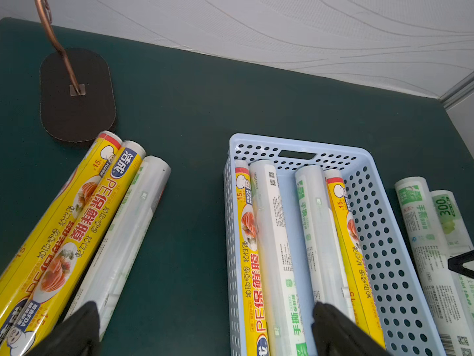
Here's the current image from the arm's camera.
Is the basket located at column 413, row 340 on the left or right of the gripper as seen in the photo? right
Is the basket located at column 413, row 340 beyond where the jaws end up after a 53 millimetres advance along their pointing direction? yes
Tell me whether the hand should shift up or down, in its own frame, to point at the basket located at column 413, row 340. down
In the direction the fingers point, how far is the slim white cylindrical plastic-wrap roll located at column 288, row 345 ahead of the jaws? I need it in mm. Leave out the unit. 97
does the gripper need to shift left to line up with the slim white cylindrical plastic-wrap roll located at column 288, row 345 no
